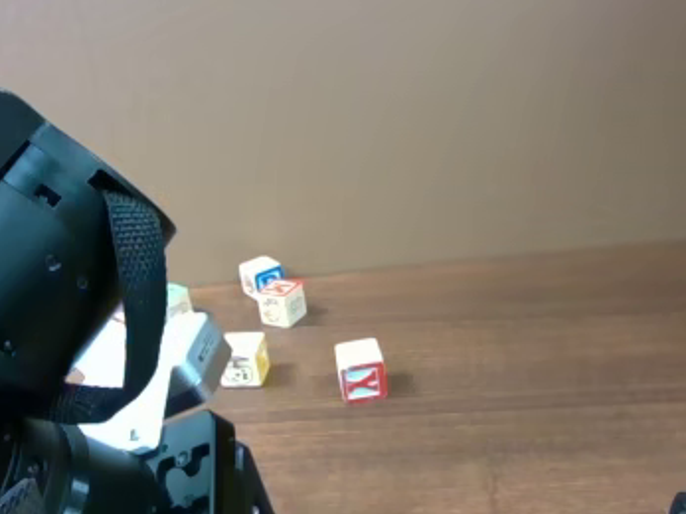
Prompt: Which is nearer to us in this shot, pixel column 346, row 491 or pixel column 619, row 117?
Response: Pixel column 346, row 491

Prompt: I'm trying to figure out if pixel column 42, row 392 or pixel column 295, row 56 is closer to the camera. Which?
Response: Pixel column 42, row 392

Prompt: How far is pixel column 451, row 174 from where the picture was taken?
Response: 0.60m

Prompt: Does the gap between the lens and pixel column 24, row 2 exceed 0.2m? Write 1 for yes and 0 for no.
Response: 1

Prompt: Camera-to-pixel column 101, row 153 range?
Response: 0.60m

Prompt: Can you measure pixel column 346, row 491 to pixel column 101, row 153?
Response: 0.40m

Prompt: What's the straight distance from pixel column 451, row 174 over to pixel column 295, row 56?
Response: 0.18m

